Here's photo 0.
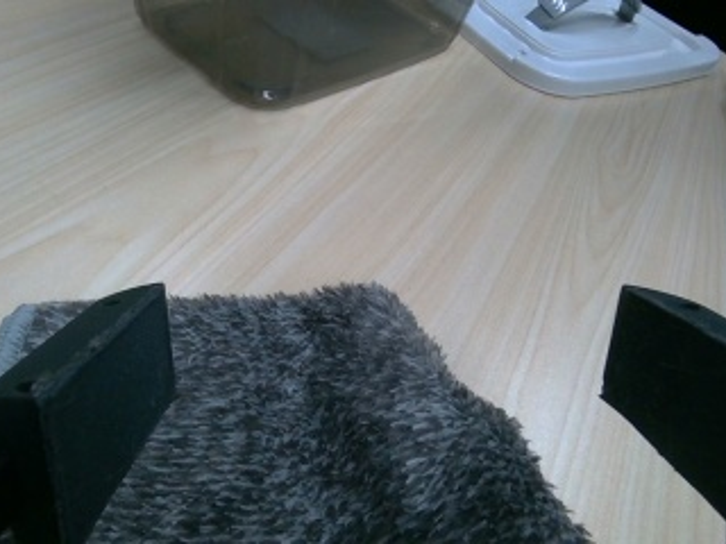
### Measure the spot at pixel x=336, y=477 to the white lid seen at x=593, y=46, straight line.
Approximately 381 millimeters.

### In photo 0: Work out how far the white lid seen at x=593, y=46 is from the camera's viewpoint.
Approximately 378 millimeters.

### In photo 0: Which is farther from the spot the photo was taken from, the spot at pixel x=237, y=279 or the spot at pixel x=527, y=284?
The spot at pixel x=527, y=284.

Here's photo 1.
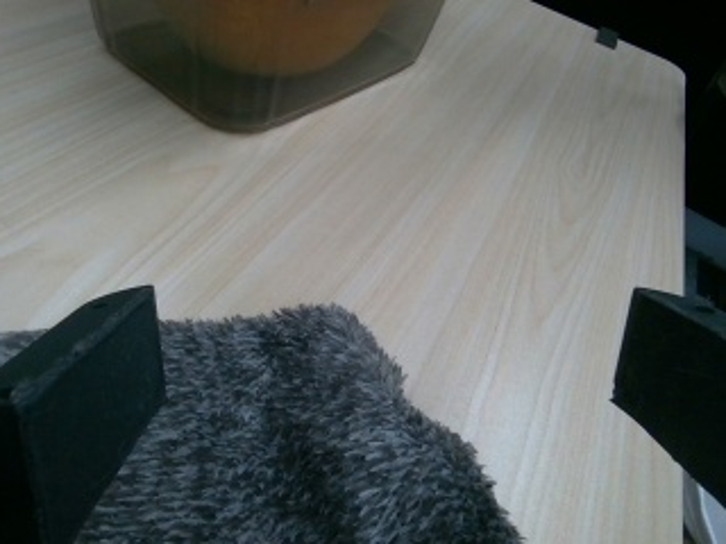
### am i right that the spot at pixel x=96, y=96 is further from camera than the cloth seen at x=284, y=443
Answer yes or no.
Yes.

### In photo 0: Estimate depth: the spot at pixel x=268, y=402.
Approximately 143 millimeters.

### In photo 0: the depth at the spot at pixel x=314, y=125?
Approximately 264 millimeters.

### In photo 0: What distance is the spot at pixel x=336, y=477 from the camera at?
Approximately 130 millimeters.

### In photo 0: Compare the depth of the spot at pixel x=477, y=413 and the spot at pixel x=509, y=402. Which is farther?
The spot at pixel x=509, y=402.

